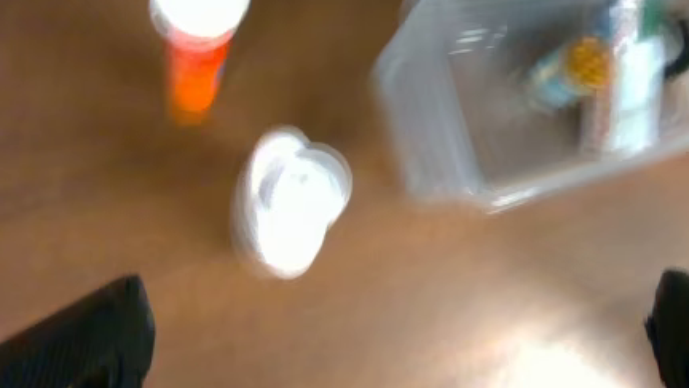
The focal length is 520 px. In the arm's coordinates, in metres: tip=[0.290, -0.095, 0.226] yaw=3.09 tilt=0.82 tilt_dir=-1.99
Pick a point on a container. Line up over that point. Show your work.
Container: at (492, 154)
Going straight down, the gripper lands at: (255, 282)
Offset right in the picture ≈ 0.165 m
Offset up in the picture ≈ 0.095 m
Picture right, in the arm's axes = (cos(yaw), sin(yaw)) = (cos(3.09), sin(3.09)) = (-0.999, 0.052)
Picture up, in the arm's axes = (-sin(yaw), cos(yaw)) = (-0.052, -0.999)
Move = offset right × picture right + offset up × picture up = 0.165 × (-0.999, 0.052) + 0.095 × (-0.052, -0.999) = (-0.170, -0.086) m
New position = tip + move = (0.290, -0.095) + (-0.170, -0.086) = (0.120, -0.181) m
Length of the move = √((-0.170)² + (-0.086)²) = 0.191 m
Lined up to begin with (within 0.02 m)? 0.191 ≥ 0.02, so no
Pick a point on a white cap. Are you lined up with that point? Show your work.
White cap: at (289, 203)
Going straight down, the gripper lands at: (255, 282)
Offset right in the picture ≈ -0.004 m
Offset up in the picture ≈ 0.031 m
Picture right, in the arm's axes = (cos(yaw), sin(yaw)) = (cos(3.09), sin(3.09)) = (-0.999, 0.052)
Picture up, in the arm's axes = (-sin(yaw), cos(yaw)) = (-0.052, -0.999)
Move = offset right × picture right + offset up × picture up = -0.004 × (-0.999, 0.052) + 0.031 × (-0.052, -0.999) = (0.002, -0.031) m
New position = tip + move = (0.290, -0.095) + (0.002, -0.031) = (0.292, -0.126) m
Length of the move = √(0.002² + (-0.031)²) = 0.031 m
Lined up (within 0.02 m)? 0.031 ≥ 0.02, so no
